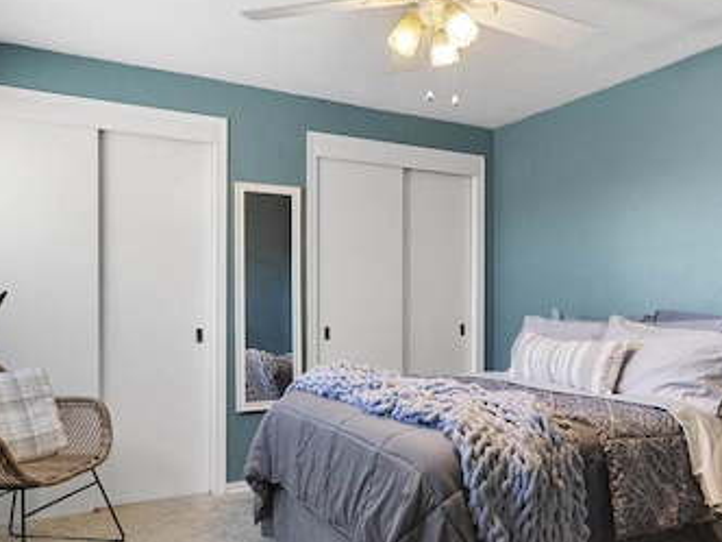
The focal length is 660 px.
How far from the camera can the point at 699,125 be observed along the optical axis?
3406 mm

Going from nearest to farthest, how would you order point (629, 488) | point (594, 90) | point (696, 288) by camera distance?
point (629, 488), point (696, 288), point (594, 90)

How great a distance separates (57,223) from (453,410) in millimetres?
2531

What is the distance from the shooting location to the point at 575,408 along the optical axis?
2.48m

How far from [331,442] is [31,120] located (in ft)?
8.03

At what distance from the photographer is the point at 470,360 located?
485 cm

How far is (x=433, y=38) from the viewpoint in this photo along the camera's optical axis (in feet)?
8.02

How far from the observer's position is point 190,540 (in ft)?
10.1

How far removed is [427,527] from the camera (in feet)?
5.90

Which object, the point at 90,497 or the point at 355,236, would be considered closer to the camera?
the point at 90,497

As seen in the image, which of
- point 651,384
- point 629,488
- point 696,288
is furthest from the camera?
point 696,288

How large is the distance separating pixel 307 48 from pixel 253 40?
0.91 feet

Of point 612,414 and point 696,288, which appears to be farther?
point 696,288

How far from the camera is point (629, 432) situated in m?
2.21

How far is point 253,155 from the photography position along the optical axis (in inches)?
162

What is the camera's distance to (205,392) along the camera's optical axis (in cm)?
397

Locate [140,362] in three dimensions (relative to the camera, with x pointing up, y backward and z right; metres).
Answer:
(-0.53, -3.83, -1.25)

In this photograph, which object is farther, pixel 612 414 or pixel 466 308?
pixel 466 308

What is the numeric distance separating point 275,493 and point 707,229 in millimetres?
2530

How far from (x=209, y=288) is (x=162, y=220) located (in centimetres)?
47

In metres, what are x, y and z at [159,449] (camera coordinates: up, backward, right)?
(-1.03, -3.82, -1.15)

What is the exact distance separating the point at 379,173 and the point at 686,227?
77.8 inches

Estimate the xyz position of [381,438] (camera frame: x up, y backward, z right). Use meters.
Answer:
(-0.55, -2.12, 0.07)
